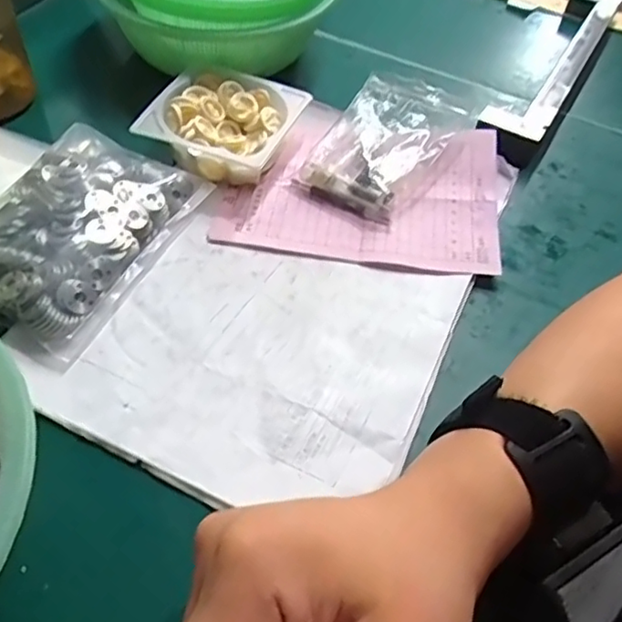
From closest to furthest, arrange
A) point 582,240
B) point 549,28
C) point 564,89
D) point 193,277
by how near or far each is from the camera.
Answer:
point 193,277
point 582,240
point 564,89
point 549,28

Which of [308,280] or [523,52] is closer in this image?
[308,280]

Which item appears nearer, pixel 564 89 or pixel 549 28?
pixel 564 89

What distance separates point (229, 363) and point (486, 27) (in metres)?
0.50

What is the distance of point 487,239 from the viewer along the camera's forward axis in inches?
15.16

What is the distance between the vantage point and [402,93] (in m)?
0.44

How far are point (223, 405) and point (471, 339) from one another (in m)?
0.14

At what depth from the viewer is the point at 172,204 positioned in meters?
0.38

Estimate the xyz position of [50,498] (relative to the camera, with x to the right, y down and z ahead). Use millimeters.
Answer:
(-117, 84, 275)

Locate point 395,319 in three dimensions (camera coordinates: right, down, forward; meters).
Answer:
(0.047, 0.005, 0.349)

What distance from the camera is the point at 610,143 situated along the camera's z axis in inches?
18.68

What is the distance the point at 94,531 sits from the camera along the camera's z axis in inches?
10.57

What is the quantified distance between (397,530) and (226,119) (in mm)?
312

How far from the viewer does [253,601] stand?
0.573ft

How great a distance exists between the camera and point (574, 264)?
0.39 meters

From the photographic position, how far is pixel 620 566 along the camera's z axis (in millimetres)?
238

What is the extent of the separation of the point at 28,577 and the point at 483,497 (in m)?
0.18

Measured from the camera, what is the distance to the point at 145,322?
0.34 m

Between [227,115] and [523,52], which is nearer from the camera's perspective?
[227,115]

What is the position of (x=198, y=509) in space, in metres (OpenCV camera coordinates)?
(-0.050, 0.088, 0.275)

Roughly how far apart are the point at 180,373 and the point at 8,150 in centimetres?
21.1

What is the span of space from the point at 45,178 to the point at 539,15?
19.82 inches

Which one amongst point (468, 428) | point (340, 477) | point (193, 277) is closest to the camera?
point (468, 428)
